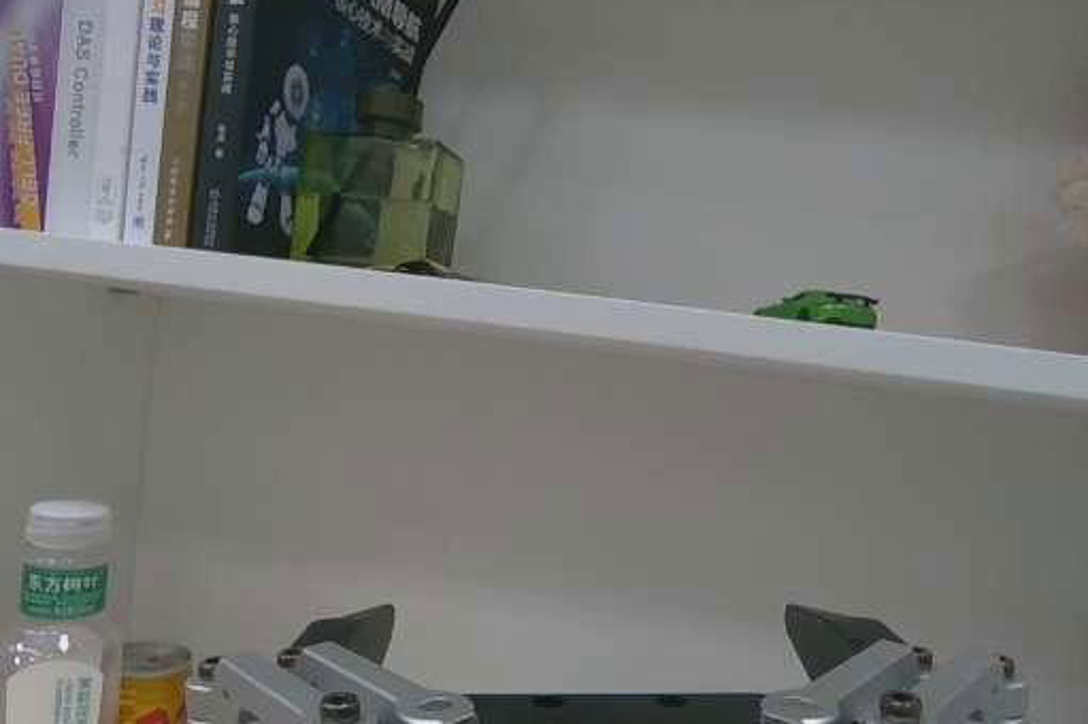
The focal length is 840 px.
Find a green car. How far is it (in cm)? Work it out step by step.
Pixel: (818, 305)
Edge pixels: (775, 301), (878, 313)
Apparent size = √((878 − 775)² + (313 − 301)²) = 104 px
True size ≈ 5.3 cm
Distance from the camera = focal length × true size ÷ apparent size = 840 × 5.3 ÷ 104 = 42.8 cm
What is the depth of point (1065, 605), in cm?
57.3
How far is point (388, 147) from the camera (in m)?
0.498
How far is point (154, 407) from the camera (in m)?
0.660
